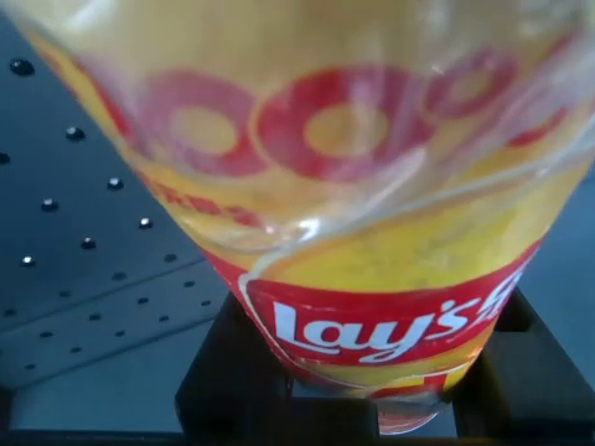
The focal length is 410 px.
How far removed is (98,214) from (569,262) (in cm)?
26.2

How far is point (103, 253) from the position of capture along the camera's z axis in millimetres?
196

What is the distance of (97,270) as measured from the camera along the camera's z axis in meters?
0.202

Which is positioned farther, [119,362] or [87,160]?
[119,362]

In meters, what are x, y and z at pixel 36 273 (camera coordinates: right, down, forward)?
(-0.116, 0.023, 0.191)

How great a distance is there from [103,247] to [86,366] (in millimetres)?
94

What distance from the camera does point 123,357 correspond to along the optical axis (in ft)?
0.802

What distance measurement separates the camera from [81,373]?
0.242 m

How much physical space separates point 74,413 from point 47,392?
0.023 metres

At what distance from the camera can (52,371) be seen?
240 millimetres

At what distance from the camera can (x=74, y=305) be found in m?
0.214

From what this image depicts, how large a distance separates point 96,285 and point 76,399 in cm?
7.5

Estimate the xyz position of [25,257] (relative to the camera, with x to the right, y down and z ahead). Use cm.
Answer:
(-11.7, 1.5, 18.4)

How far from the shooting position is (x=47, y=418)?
0.746 ft

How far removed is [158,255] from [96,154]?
64 millimetres

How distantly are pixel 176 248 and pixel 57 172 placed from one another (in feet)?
0.212

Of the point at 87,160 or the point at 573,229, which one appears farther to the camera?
the point at 573,229

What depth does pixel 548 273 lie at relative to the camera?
235 millimetres

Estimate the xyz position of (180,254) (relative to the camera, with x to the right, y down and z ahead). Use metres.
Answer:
(-0.059, 0.016, 0.213)

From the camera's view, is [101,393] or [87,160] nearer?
[87,160]

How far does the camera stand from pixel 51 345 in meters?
0.228
